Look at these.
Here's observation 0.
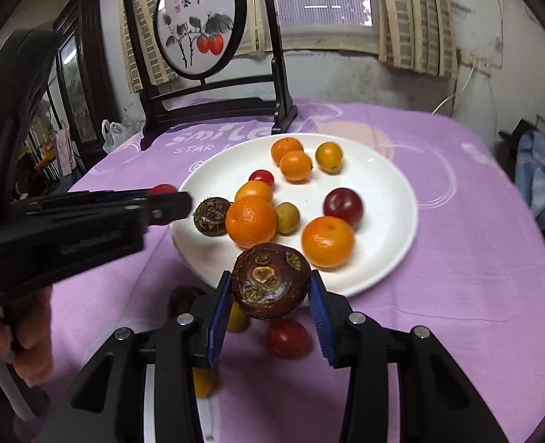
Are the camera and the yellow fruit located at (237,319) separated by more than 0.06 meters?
yes
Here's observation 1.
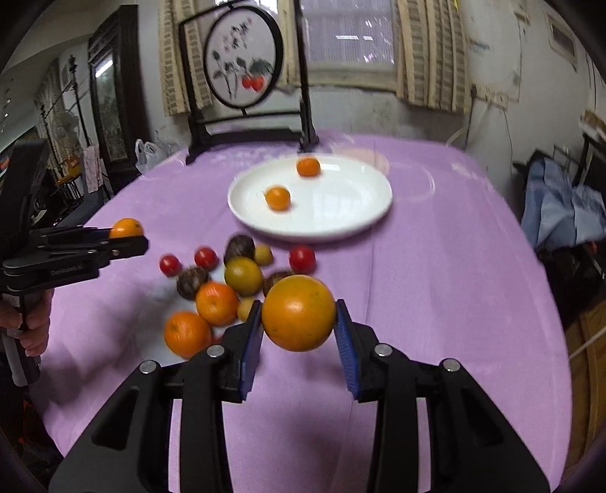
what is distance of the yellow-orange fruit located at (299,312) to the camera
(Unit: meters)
0.095 meters
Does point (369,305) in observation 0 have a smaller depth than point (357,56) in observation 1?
yes
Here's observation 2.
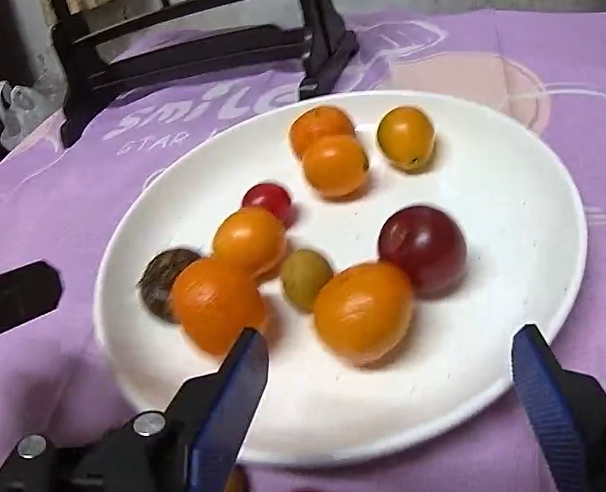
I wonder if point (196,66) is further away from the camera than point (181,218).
yes
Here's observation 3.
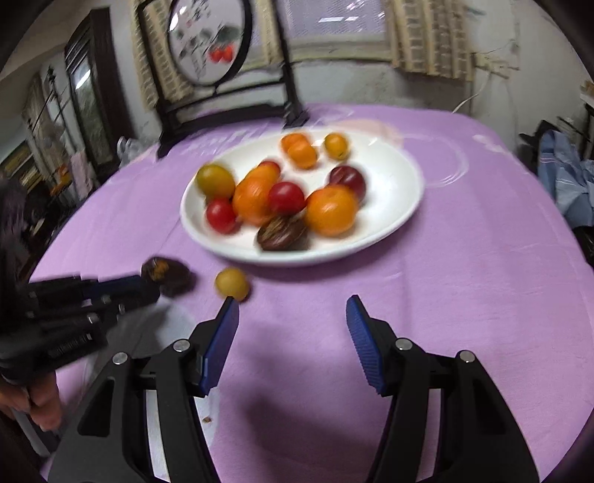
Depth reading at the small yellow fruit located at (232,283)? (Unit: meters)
0.157 meters
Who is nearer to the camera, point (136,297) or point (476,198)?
point (136,297)
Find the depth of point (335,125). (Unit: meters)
0.372 meters
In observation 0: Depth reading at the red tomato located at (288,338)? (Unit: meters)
0.127 meters
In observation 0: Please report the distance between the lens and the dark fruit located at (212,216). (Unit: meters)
0.212 meters
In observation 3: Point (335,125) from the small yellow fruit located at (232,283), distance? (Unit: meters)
0.344 meters
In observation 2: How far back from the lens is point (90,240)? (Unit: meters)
0.318 meters
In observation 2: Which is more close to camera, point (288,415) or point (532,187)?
point (288,415)
